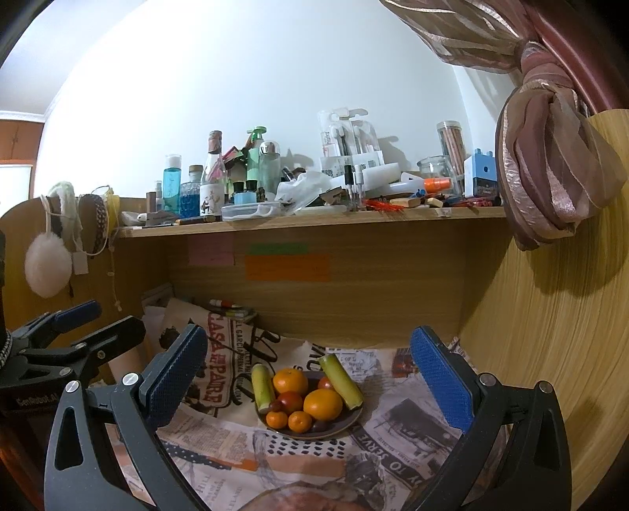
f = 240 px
Q1. How far away does the spot at pixel (429, 247) sit from the point where this was shot?
A1. The depth is 0.483 metres.

Q2. Now determine: the spot at pixel (460, 362) or the spot at pixel (371, 238), which is farther from the camera?
A2. It's the spot at pixel (371, 238).

Q3. Not the pixel distance, the real one: how far is the spot at pixel (414, 102) from the spot at pixel (371, 238)?
A3. About 0.355 metres, straight-line.

